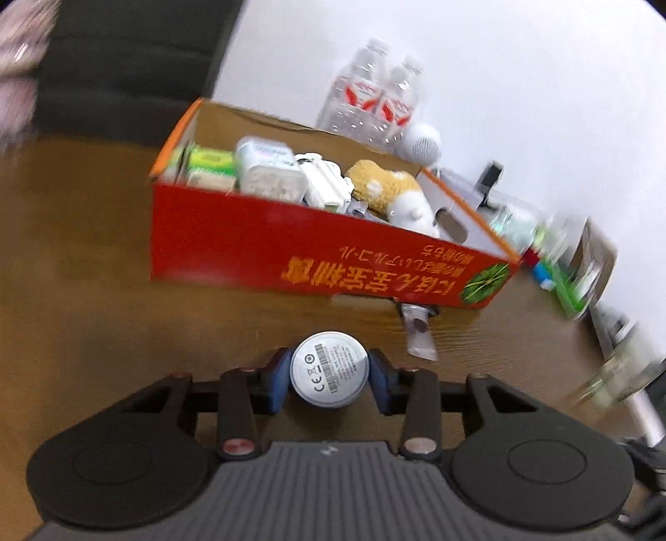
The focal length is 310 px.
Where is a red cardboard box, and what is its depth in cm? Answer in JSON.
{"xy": [209, 237], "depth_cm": 16.4}
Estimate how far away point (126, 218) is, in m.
0.204
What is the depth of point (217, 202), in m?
0.149
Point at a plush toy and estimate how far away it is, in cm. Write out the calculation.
Location: (394, 194)
Endpoints: (353, 165), (437, 225)
Span in the image = sqrt((437 - 353)**2 + (225 - 165)**2) = 103 px
Actual span ~ 12.4 cm
Depth = focal length * actual span / span in the image = 310 * 12.4 / 103 = 37.3 cm
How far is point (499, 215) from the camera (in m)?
0.534
